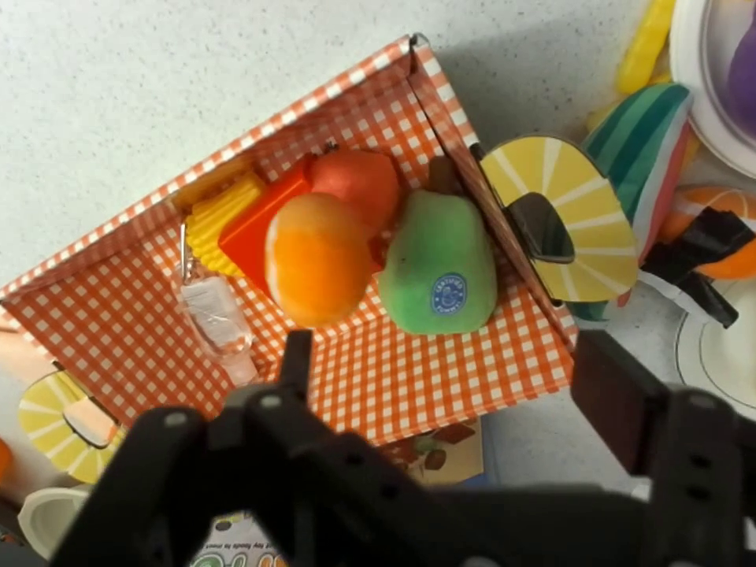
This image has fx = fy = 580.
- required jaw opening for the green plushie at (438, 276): 5.6 centimeters
